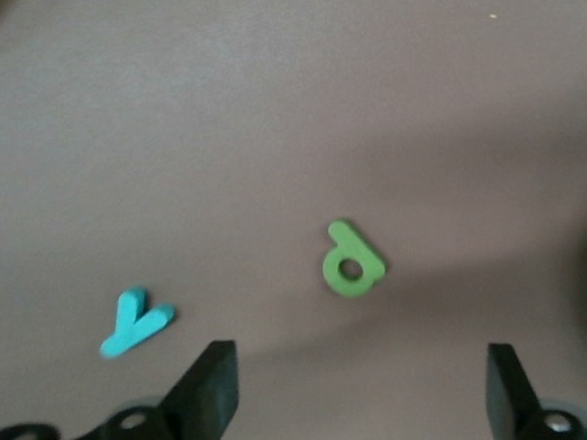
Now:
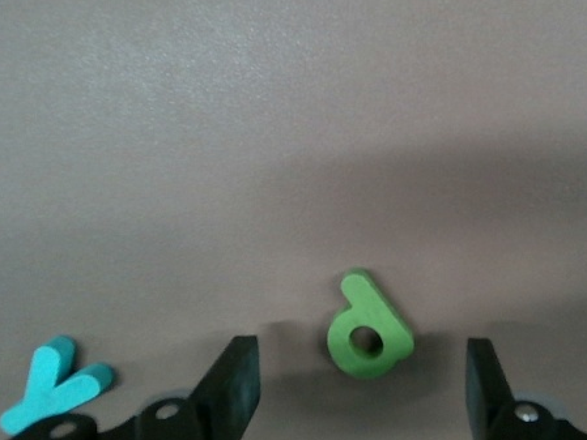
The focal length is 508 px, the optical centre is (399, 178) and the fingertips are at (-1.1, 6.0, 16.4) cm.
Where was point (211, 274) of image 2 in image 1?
[235, 231]
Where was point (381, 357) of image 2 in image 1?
[361, 280]
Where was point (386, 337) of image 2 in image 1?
[364, 265]
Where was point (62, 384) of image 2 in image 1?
[139, 320]
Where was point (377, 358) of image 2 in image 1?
[358, 280]
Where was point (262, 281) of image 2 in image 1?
[271, 232]
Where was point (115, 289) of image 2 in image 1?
[169, 249]
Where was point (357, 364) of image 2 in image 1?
[344, 286]
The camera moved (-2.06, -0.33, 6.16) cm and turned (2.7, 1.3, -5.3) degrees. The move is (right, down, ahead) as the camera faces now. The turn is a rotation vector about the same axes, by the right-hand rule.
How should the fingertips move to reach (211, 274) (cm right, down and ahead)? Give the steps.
In image 1: (235, 231)
Lens distortion: small
Without the rotation = (235, 231) rotated by (-2.7, -1.3, 5.3) degrees = (216, 240)
Shift in y = 240 - 274 = -34 px
Pixels from centre = 240 - 178 = 62 px
Depth = (focal length · move down - pixels from centre · move ahead) / shift = (508 · (-0.33) - 62 · 6.16) / (-34) = (-167.64 - 381.92) / (-34) = -549.56 / (-34) = 16.2 cm
Right of the camera = (x - centre x) · depth / focal length = (211 - 399) · 16.2 / 508 = -6.0 cm
Down from the camera = (y - centre y) · depth / focal length = (274 - 178) · 16.2 / 508 = 3.1 cm
From the fingertips = (right, down, depth) - fingertips = (-6.0, 3.1, 16.2) - (-1.1, 6.0, 16.4) = (-4.9, -2.9, -0.2) cm
Between the fingers? no
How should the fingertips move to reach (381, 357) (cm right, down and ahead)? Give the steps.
In image 1: (361, 280)
Lens distortion: small
Without the rotation = (361, 280) rotated by (-2.7, -1.3, 5.3) degrees = (338, 301)
Shift in y = 301 - 357 = -56 px
Pixels from centre = 301 - 178 = 123 px
Depth = (focal length · move down - pixels from centre · move ahead) / shift = (508 · (-0.33) - 123 · 6.16) / (-56) = (-167.64 - 757.68) / (-56) = -925.32 / (-56) = 16.5 cm
Right of the camera = (x - centre x) · depth / focal length = (381 - 399) · 16.5 / 508 = -0.6 cm
Down from the camera = (y - centre y) · depth / focal length = (357 - 178) · 16.5 / 508 = 5.8 cm
From the fingertips = (right, down, depth) - fingertips = (-0.6, 5.8, 16.5) - (-1.1, 6.0, 16.4) = (0.5, -0.2, 0.1) cm
Between the fingers? yes
